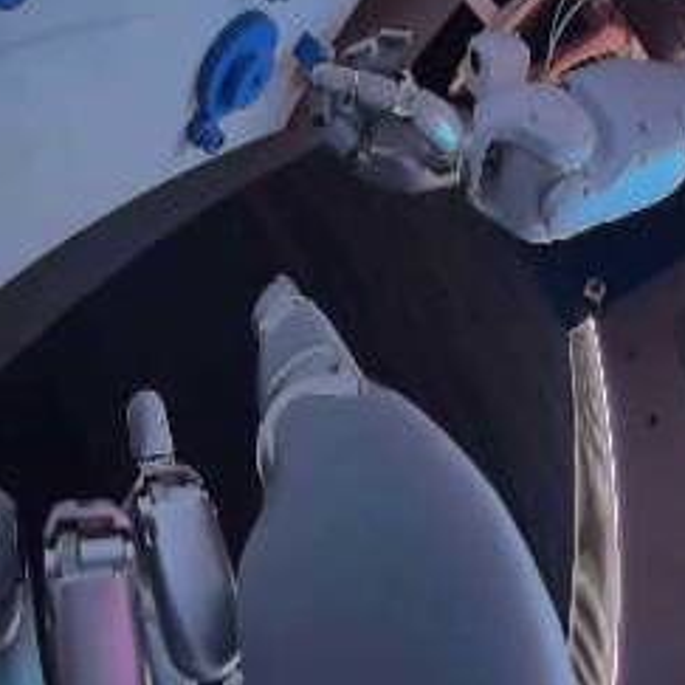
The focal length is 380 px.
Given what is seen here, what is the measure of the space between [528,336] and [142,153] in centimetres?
190.1

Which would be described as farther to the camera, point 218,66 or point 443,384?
point 443,384

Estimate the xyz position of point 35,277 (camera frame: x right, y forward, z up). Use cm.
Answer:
(-17.6, 18.0, 4.2)

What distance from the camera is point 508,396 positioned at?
141.7cm

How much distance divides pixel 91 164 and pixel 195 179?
0.139m

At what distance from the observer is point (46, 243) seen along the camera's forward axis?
0.549 ft

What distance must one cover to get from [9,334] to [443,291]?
1269 mm

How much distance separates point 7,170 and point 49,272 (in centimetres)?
9.2

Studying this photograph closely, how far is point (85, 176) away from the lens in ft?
0.547

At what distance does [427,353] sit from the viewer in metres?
1.103

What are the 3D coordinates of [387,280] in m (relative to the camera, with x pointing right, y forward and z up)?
(0.127, 1.098, 0.141)

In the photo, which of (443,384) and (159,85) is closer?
(159,85)

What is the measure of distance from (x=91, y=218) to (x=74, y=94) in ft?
0.270

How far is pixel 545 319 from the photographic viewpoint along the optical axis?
2143 mm

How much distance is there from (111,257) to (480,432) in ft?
3.724

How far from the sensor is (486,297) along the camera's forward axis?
1.584 metres

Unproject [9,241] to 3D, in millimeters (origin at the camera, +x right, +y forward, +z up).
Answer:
(-152, 137, 50)

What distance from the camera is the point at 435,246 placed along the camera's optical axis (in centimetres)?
141.2

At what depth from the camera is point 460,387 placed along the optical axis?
117.6 centimetres

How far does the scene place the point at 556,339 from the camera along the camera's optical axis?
219.4 cm
